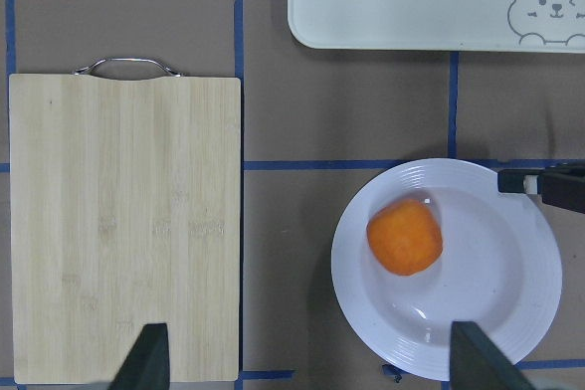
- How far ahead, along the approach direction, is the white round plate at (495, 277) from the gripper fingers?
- 0.36 m in the pointing direction.
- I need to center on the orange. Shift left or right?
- For the orange, it's right.
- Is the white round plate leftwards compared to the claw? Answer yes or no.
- no
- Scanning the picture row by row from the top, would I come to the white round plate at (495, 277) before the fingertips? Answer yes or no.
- Yes.
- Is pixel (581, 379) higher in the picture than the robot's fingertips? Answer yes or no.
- No.
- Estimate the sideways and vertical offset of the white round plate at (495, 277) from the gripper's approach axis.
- You'd move 0.25 m right and 0.11 m down.
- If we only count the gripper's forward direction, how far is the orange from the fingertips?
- Approximately 0.32 m.
